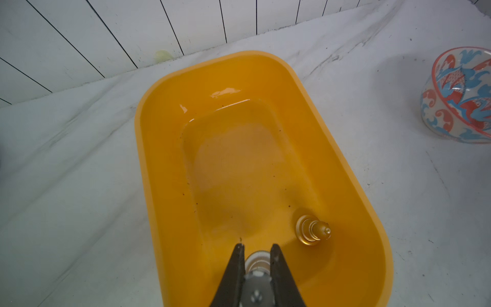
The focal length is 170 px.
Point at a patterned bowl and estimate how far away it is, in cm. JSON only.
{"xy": [449, 110], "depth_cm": 18.7}
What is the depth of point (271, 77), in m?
0.209
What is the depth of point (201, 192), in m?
0.193
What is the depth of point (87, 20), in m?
0.214
